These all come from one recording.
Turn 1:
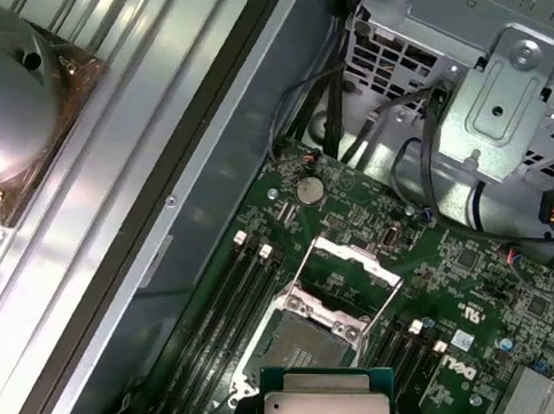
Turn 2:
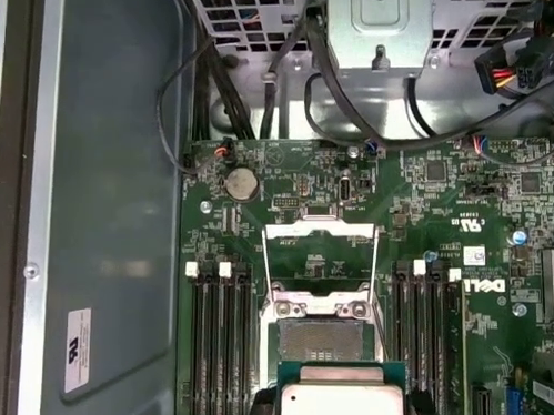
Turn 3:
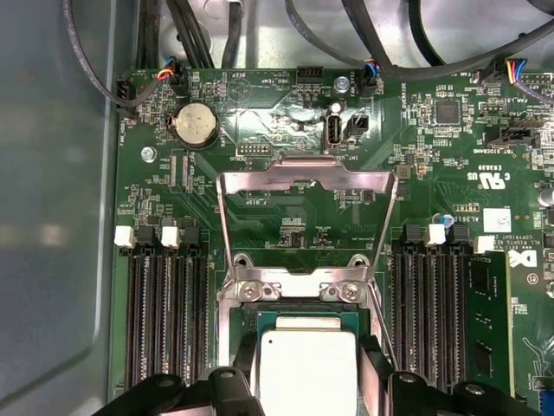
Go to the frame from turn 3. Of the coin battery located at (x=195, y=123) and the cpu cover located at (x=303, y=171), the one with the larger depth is the coin battery.
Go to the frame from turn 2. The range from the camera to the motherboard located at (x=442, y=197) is 0.272 meters.
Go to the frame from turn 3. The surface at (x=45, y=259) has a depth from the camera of 0.122 meters.
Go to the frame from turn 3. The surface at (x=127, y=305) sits 0.160 meters from the camera.
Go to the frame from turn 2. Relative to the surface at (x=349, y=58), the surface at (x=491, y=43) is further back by 0.075 meters.
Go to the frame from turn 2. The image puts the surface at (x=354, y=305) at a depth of 0.262 meters.
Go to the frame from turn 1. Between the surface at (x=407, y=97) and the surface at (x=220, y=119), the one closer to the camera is the surface at (x=220, y=119).
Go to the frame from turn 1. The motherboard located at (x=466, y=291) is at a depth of 0.319 meters.
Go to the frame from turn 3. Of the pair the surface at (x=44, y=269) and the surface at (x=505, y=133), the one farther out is the surface at (x=505, y=133).
